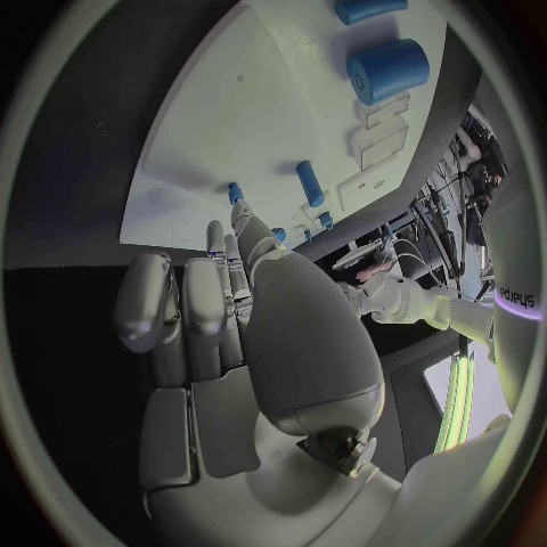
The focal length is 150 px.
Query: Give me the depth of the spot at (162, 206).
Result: Looks like 137 mm.
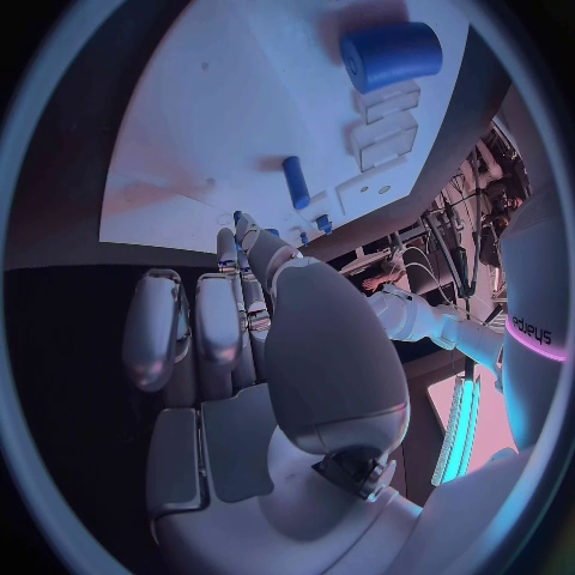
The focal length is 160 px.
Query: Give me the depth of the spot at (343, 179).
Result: Looks like 192 mm.
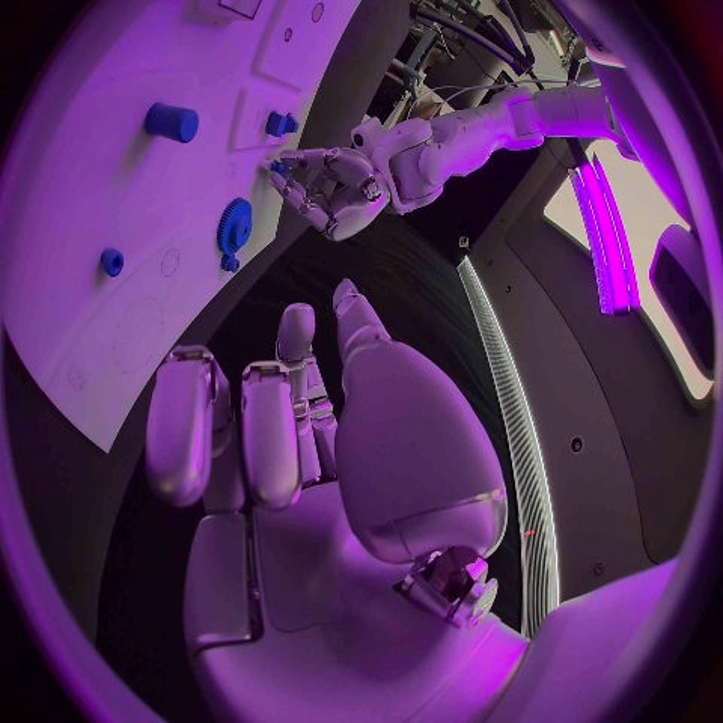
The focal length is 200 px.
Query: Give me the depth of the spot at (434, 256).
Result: Looks like 2430 mm.
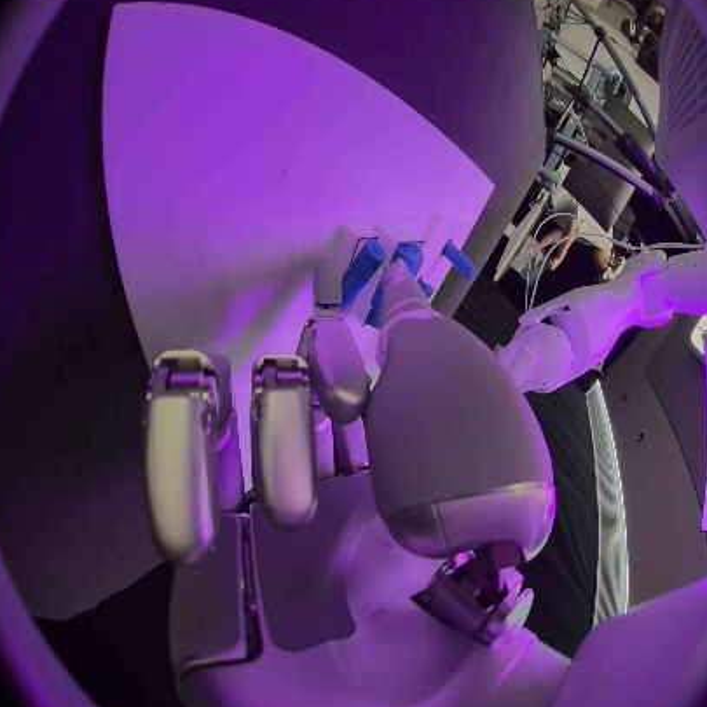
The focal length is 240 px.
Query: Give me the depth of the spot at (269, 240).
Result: Looks like 100 mm.
